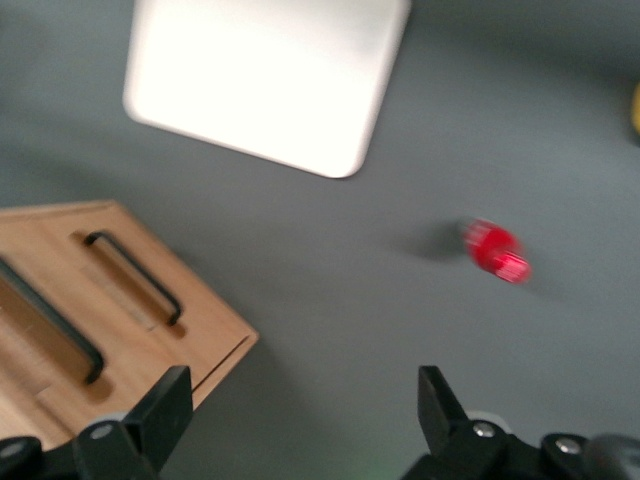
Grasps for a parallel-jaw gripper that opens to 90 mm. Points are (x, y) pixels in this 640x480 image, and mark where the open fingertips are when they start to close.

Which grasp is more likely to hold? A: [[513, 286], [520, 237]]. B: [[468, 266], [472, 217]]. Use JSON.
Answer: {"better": "A", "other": "misses"}

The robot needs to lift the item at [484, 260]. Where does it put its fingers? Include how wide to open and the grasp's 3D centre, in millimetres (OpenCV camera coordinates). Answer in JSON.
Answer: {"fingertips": [[471, 283], [529, 236]], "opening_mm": 77, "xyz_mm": [187, 21, 410]}

